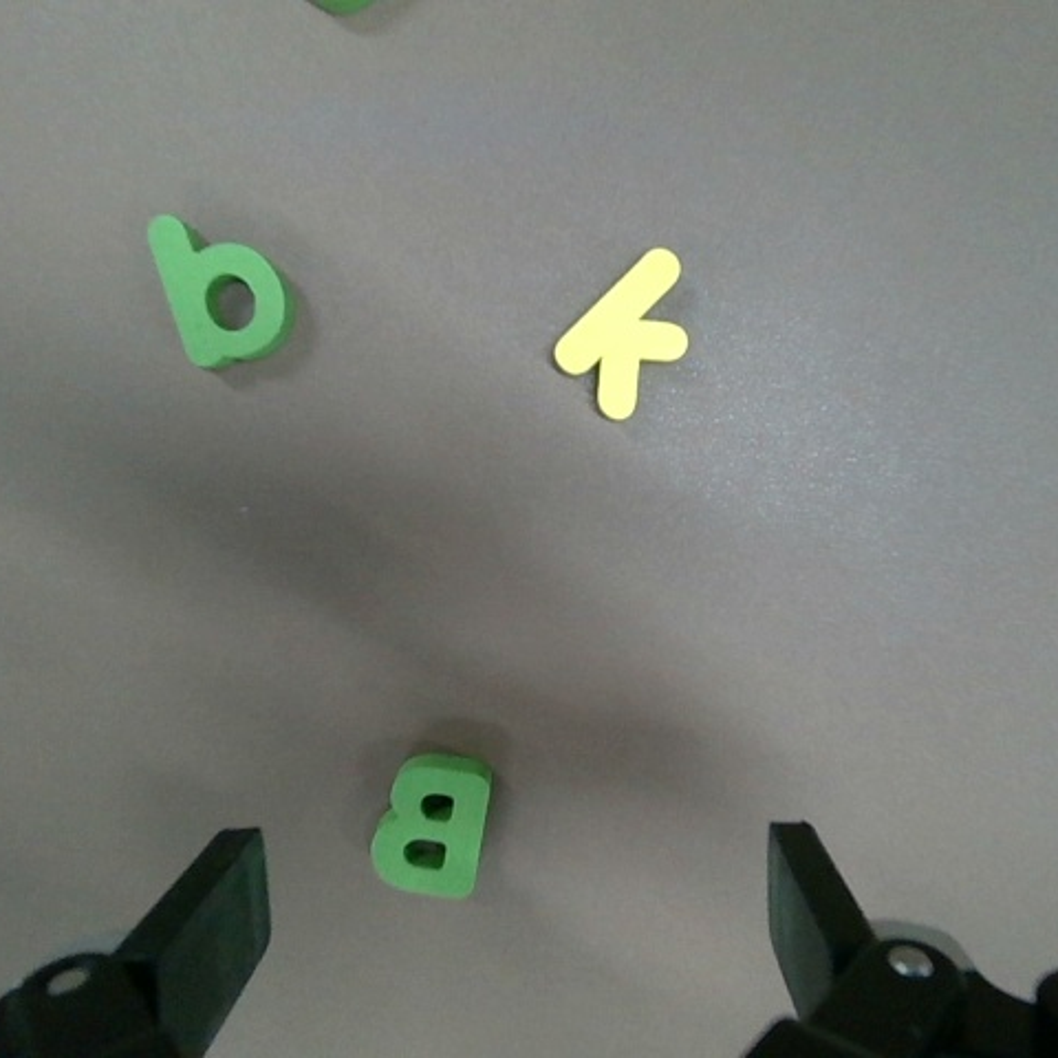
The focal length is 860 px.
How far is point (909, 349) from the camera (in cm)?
18.9
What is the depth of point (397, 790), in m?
0.191
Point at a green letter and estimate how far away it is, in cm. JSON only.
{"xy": [197, 270], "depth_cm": 17.9}
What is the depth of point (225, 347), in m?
0.180
